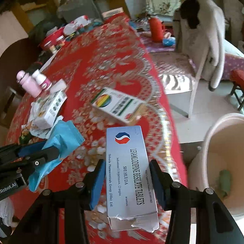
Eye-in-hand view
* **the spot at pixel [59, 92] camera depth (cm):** 29.2
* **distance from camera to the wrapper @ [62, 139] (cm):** 13.4
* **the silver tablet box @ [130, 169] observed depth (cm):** 10.8
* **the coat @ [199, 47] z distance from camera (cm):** 44.6
